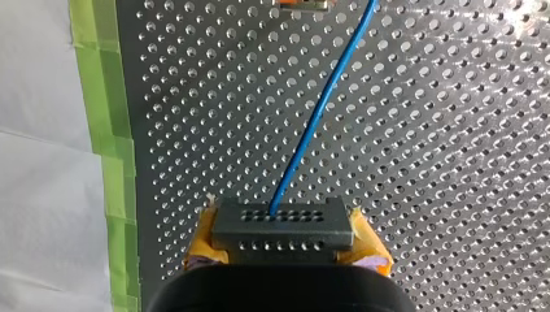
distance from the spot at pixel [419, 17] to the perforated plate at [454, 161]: 14.2 centimetres
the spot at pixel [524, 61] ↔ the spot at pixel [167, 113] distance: 33.9 centimetres
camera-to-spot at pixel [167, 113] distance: 41.4 centimetres
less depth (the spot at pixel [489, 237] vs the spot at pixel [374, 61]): the spot at pixel [374, 61]
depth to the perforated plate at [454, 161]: 38.4 centimetres
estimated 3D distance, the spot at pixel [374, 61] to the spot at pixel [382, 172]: 11.3 centimetres
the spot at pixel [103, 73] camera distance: 40.7 centimetres
